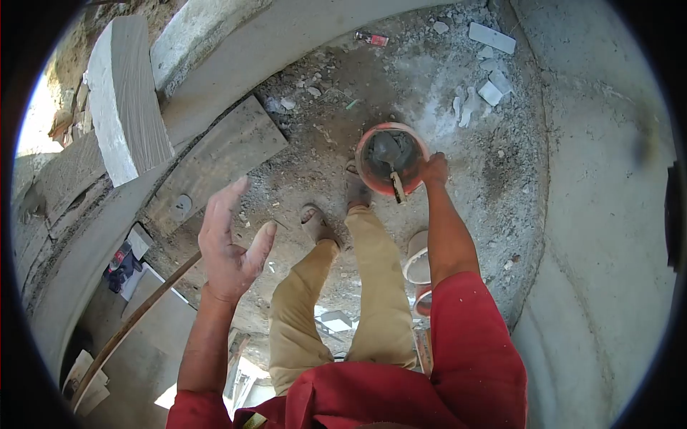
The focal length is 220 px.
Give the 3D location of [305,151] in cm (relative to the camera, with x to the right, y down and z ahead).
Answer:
(-15.8, -24.9, 80.7)

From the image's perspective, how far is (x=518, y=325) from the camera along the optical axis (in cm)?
132.2

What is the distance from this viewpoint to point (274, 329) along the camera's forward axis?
20.35 inches

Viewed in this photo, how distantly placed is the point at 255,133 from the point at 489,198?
1042 millimetres

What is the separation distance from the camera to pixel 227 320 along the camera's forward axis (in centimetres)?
24.6

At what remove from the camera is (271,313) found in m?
0.54

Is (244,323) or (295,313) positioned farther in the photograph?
(244,323)

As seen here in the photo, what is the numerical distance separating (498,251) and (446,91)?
37.48 inches

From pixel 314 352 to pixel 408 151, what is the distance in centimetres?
73.9

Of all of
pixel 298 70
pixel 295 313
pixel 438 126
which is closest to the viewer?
pixel 295 313

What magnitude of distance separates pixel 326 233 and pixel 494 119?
2.836ft

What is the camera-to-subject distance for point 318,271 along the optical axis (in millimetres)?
762

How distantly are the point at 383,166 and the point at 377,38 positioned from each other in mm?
471

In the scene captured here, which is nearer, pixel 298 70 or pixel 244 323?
pixel 298 70

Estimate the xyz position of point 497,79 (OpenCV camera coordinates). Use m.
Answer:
(0.565, -0.515, 0.560)

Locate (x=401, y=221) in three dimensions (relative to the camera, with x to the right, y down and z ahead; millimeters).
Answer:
(240, 22, 951)

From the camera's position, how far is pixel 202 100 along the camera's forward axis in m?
0.33

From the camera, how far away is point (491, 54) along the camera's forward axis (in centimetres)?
51.9

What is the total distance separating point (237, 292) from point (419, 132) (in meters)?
0.76

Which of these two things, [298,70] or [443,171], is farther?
[298,70]

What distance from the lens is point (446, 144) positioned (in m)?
0.76

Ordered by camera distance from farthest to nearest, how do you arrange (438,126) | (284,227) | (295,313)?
(284,227)
(438,126)
(295,313)

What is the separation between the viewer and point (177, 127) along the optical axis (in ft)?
1.16
